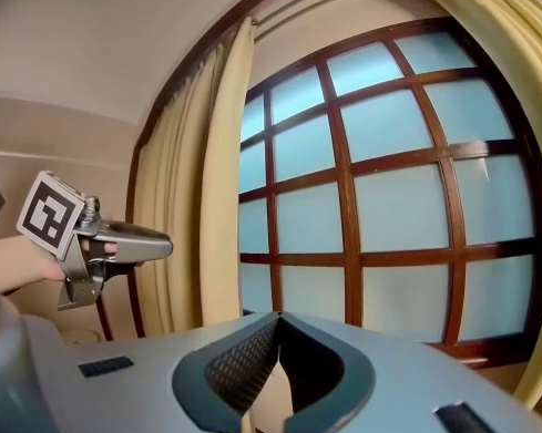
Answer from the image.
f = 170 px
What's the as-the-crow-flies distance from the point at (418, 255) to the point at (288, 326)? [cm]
around 43.6 centimetres
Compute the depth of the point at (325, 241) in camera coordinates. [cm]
around 49.4 centimetres
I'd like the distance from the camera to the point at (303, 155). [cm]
around 56.7 centimetres
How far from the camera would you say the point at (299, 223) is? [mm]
around 555 millimetres
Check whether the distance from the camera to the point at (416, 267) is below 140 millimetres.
no
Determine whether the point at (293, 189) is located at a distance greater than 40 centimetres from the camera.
yes
